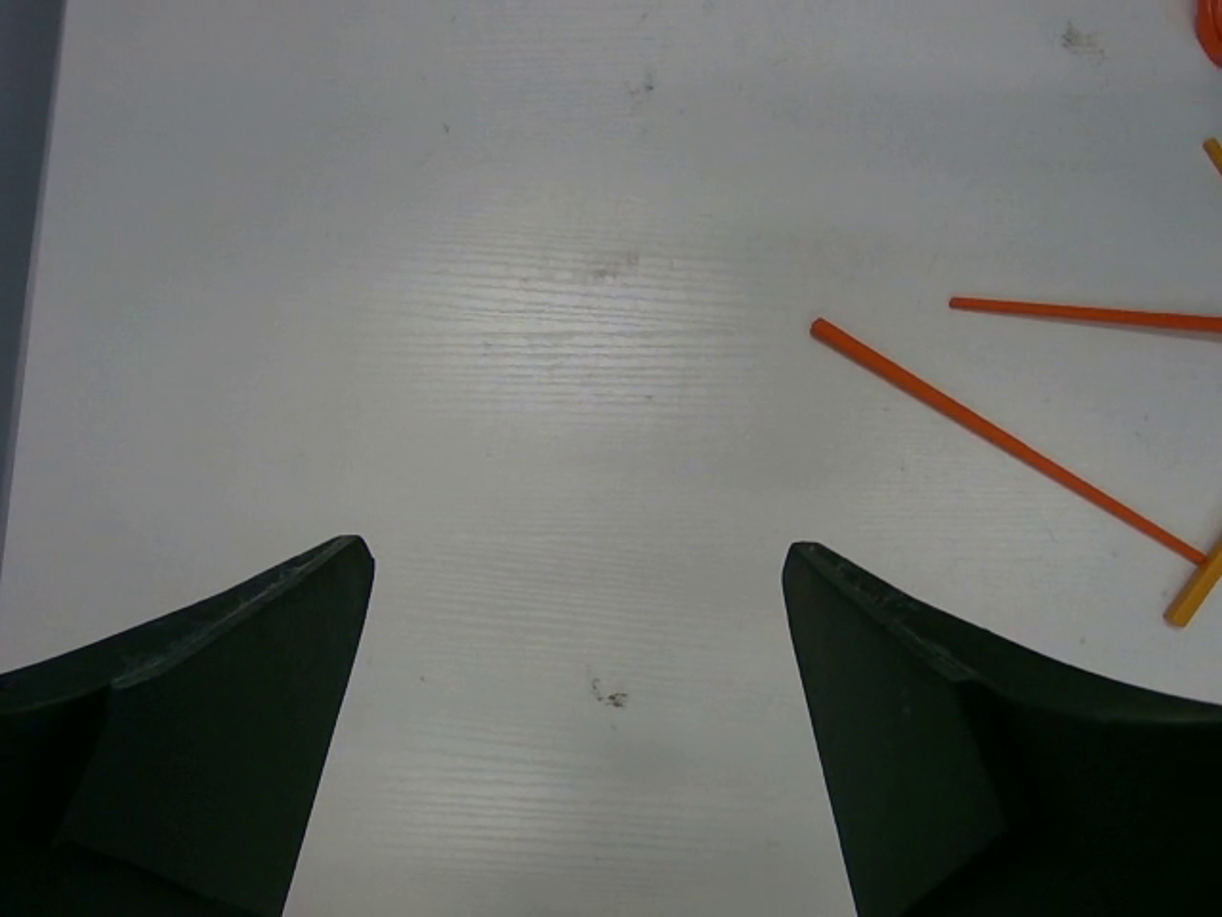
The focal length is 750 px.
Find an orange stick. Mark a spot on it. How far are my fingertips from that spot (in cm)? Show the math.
Where the fingertips would meet: at (574, 555), depth ≈ 14.9 cm
Orange stick: at (825, 333), depth ≈ 32.2 cm
Forward = object depth − fingertip depth = 32.2 − 14.9 = 17.3 cm
Right of the fingertips ≈ 10.2 cm
Down from the fingertips ≈ -7.6 cm
Straight-line distance = √(forward² + right² + down²) = √(17.3² + 10.2² + (-7.6)²) = 21.5 cm
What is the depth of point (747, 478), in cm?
32.0
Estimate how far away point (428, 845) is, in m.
0.314
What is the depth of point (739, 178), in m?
0.332
